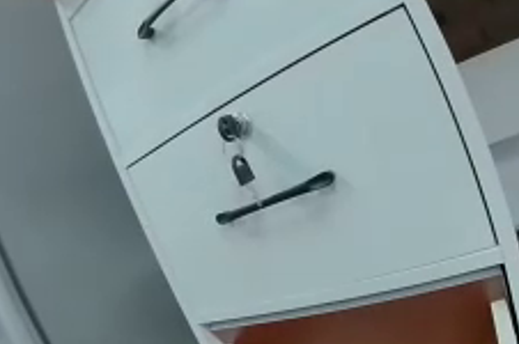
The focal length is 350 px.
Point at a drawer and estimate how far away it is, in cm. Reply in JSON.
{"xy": [359, 111], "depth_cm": 22.5}
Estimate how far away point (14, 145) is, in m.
0.57
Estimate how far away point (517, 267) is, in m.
0.20
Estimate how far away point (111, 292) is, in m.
0.66
